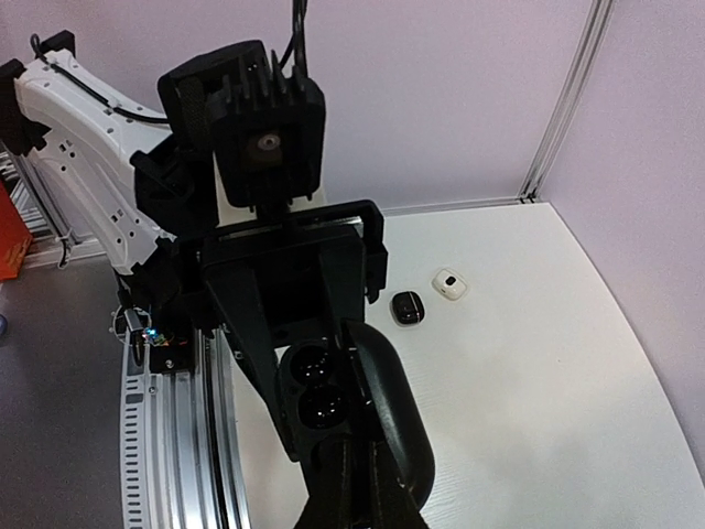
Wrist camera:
### Estimate the camera's range to the spot at pixel (622, 333).
(A) 1.21 metres
(B) 0.56 metres
(B) 0.56 metres

### Find the real distance, not the image one, between the spot at pixel (525, 335) and the spot at pixel (425, 375).
(A) 0.19 metres
(B) 0.09 metres
(A) 0.19 metres

### Checking: how far is the spot at pixel (646, 338) from my camera right now?
(A) 0.96 metres
(B) 0.54 metres
(B) 0.54 metres

